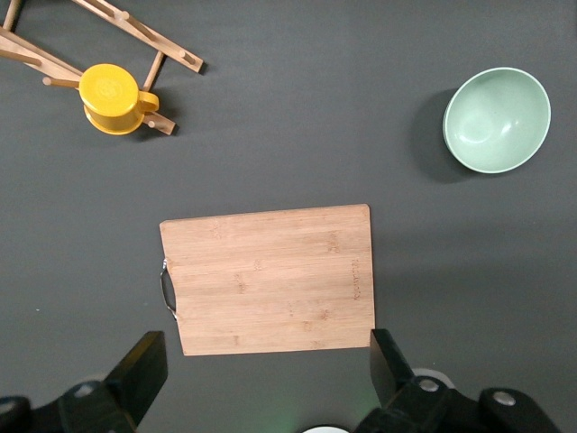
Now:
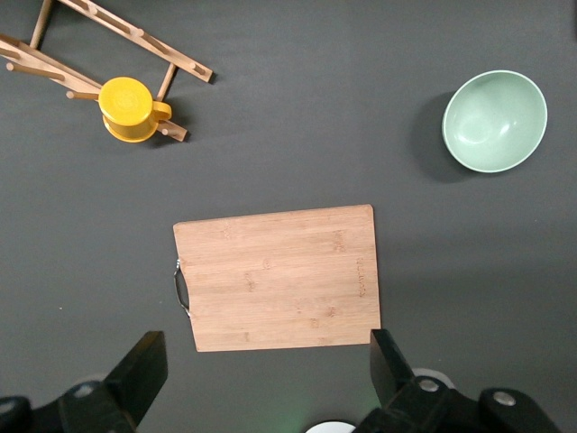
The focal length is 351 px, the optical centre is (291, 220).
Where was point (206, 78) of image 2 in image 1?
[196, 68]
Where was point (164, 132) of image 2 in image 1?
[151, 124]
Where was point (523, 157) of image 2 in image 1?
[525, 158]
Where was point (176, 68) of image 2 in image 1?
[164, 56]
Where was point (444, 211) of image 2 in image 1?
[442, 212]
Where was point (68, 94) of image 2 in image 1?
[45, 80]
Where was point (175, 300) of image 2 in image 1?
[161, 302]
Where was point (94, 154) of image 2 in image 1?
[75, 147]
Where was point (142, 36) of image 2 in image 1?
[128, 20]
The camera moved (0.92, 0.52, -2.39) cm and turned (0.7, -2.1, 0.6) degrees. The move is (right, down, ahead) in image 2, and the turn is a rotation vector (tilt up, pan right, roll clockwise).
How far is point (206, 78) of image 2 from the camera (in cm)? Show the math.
In image 1: (196, 68)
Lens distortion: small
Without the rotation = (196, 68) rotated by (-0.7, 2.1, -0.6) degrees = (209, 75)
Disparity in x = 209 − 206 = 3 px, too small to triangulate
Estimated depth ≈ 53.3 cm
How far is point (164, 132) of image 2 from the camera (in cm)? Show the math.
In image 1: (151, 124)
Lens distortion: small
Without the rotation = (151, 124) rotated by (-0.7, 2.1, -0.6) degrees = (165, 131)
Disparity in x = 165 − 164 = 1 px, too small to triangulate
Estimated depth ≈ 51.8 cm
